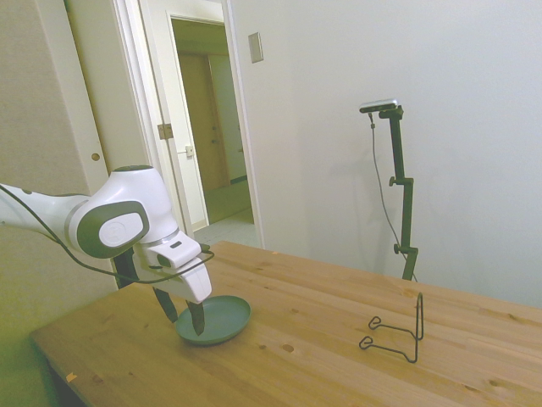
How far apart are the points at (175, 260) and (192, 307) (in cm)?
12.0
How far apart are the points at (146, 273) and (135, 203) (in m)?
0.20
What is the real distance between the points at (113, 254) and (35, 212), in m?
0.15
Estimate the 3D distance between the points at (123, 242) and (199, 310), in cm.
21.8
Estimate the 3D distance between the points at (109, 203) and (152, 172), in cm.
9.2
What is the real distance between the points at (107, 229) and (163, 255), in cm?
10.9
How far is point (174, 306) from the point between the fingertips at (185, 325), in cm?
5.0
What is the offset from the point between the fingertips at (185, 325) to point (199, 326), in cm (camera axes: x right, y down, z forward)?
3.6, -1.0, -3.6
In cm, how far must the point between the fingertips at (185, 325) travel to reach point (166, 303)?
6.2
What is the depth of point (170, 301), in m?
0.71
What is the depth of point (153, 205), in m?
0.57
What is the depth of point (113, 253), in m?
0.52
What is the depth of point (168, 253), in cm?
57.8
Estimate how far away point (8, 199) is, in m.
0.50
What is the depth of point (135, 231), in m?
0.54
